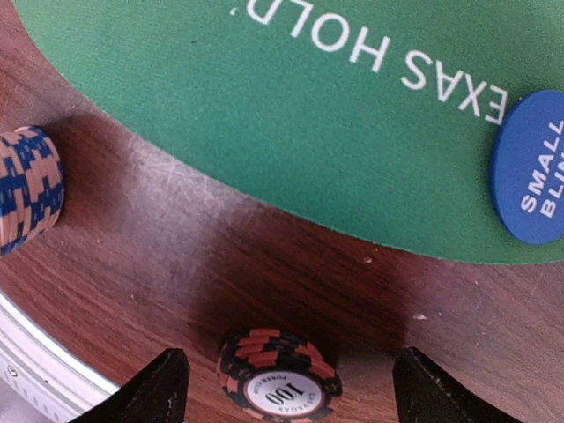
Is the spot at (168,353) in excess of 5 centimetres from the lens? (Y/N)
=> Y
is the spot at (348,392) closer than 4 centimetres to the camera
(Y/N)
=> N
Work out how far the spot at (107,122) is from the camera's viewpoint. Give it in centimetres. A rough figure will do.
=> about 8 centimetres
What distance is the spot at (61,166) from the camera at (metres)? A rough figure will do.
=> about 0.08 metres
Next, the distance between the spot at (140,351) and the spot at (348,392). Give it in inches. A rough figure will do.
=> about 3 inches
